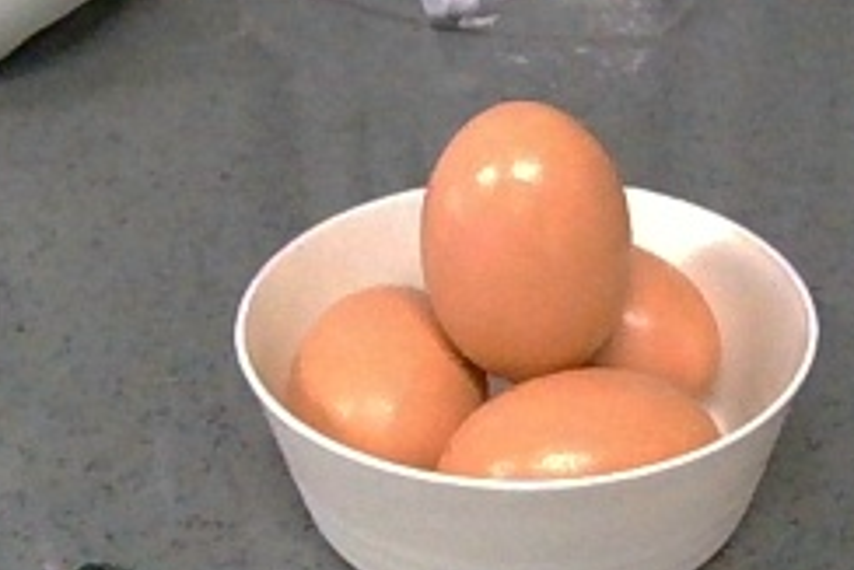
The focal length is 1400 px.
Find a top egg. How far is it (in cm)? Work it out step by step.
Position in the image: (526, 222)
Edge pixels: (526, 103), (526, 375)
Apparent span = 375 - 103 = 272 px
Real span: about 5.4 cm
Depth = focal length * real span / apparent span = 1400 * 5.4 / 272 = 27.8 cm
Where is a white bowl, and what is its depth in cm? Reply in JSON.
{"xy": [596, 543], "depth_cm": 25.1}
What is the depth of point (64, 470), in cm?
31.4
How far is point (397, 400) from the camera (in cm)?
27.5
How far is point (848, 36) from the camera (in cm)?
56.8
